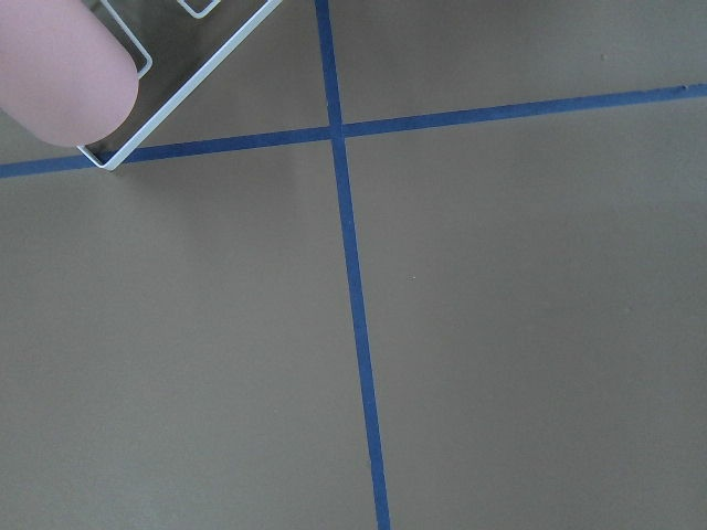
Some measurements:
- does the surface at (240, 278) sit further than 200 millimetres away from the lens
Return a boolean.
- true
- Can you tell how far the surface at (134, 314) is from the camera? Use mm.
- Looks like 387 millimetres.
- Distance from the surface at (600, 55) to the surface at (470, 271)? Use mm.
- Roughly 189 millimetres.
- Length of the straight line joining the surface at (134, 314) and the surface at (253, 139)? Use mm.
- The distance is about 159 millimetres.
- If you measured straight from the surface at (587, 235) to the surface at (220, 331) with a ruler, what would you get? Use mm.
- approx 288 millimetres
